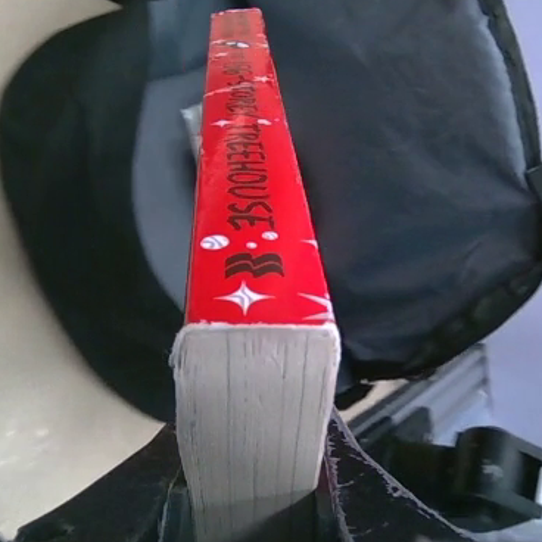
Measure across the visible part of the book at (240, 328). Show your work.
Real span ~ 1.9 cm
Endpoints: (183, 328), (336, 328)
Span in pixels = 336 - 183 = 153 px
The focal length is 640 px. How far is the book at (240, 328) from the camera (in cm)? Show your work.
Distance = focal length * real span / span in pixels = 640 * 1.9 / 153 = 7.9 cm
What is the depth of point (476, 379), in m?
0.866
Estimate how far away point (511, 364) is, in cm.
86.2
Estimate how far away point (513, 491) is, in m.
0.540
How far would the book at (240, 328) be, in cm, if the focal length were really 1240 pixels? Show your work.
Distance = focal length * real span / span in pixels = 1240 * 1.9 / 153 = 15.4 cm
